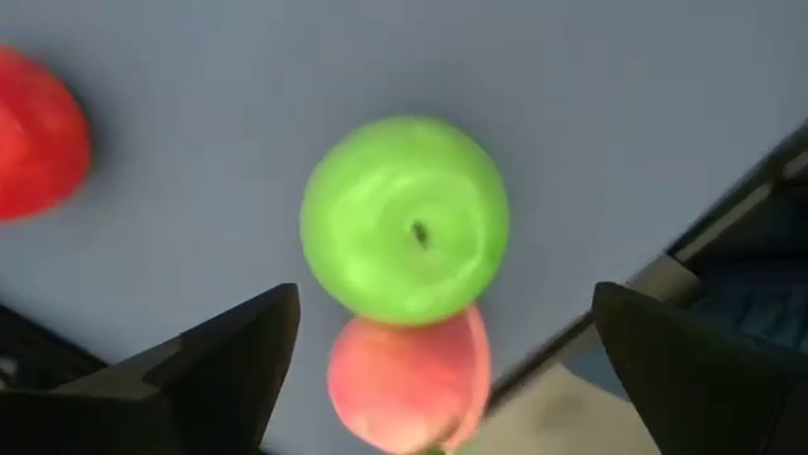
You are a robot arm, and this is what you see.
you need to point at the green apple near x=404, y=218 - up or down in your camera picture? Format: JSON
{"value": "up"}
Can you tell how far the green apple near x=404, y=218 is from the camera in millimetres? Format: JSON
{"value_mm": 136}
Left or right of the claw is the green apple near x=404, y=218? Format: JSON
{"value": "left"}
